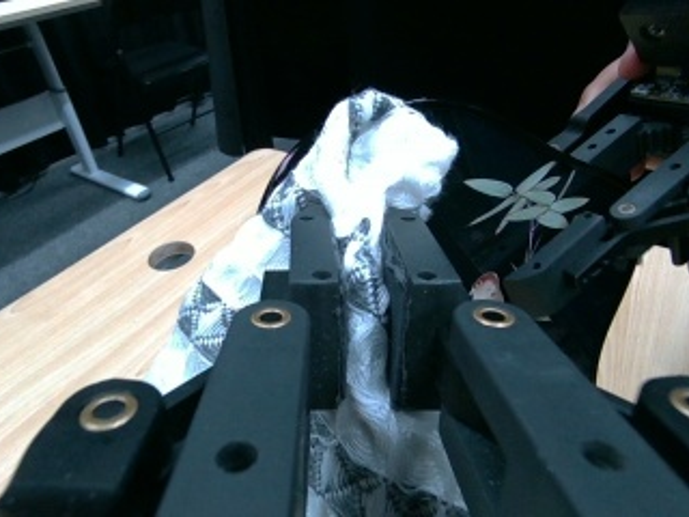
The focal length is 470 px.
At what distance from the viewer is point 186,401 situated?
0.220 feet

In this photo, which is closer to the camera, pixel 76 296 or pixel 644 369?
pixel 644 369

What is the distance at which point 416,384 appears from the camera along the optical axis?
0.281 feet

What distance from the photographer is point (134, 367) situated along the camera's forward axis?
0.37 metres

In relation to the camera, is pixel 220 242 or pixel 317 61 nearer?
pixel 220 242

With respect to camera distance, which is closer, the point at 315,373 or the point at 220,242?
the point at 315,373

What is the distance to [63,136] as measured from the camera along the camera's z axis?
79.30 inches

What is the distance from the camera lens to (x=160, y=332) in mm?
402

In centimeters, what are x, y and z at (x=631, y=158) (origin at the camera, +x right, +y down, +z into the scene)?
(11.0, -3.8, 18.4)

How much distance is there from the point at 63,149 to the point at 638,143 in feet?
7.71

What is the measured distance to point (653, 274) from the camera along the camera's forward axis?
1.429 ft

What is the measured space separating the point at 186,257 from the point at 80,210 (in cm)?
158.4

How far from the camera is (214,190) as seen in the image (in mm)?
591

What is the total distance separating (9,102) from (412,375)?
2.18 m

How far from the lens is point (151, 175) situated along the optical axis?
6.368ft

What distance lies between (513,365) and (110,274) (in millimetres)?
482

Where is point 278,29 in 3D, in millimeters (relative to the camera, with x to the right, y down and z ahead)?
(-185, -642, 1296)
